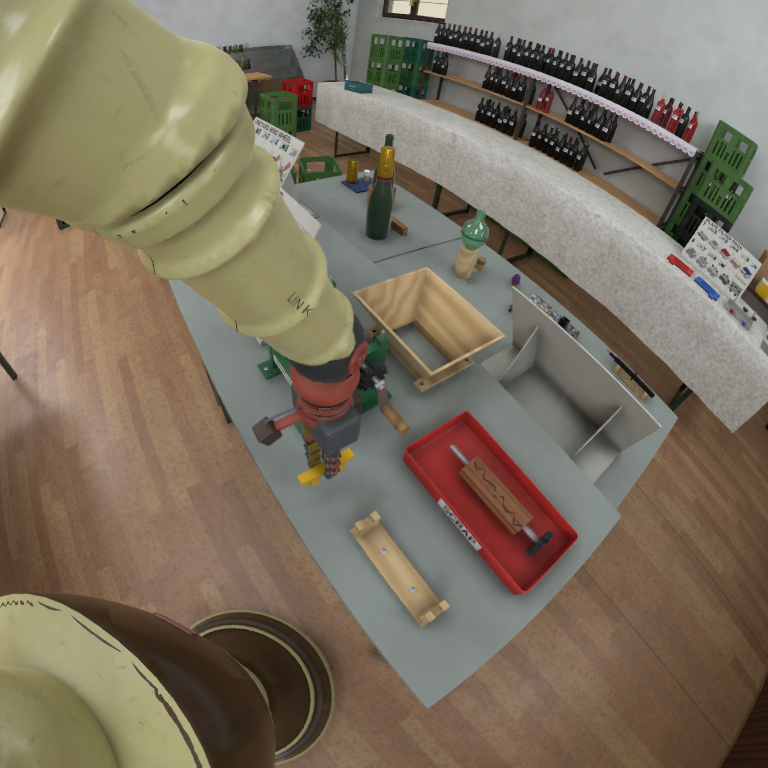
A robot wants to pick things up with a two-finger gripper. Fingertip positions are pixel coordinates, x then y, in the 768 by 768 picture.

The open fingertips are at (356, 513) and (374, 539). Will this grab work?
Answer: Yes

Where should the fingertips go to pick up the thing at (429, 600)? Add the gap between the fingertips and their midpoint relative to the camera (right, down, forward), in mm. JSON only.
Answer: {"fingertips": [[382, 590], [419, 561]], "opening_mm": 79, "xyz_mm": [28, 309, 577]}

